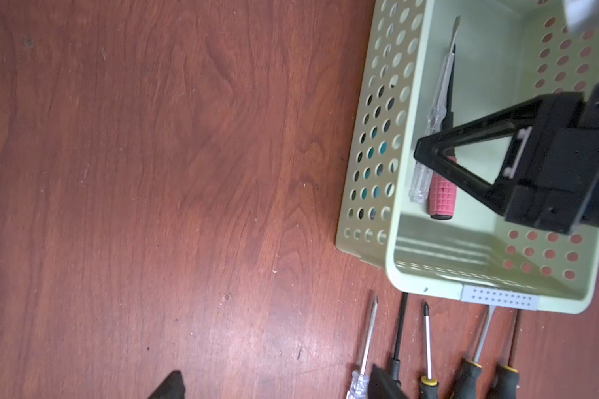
Q: Suppose the picture is rotated 270 degrees counterclockwise. Is the pale green perforated plastic bin at column 520, row 58 then in the bottom or top half?
A: Bottom
Q: Want the pale green perforated plastic bin at column 520, row 58 farther from the image centre? Push it from which side, left or right?
A: Left
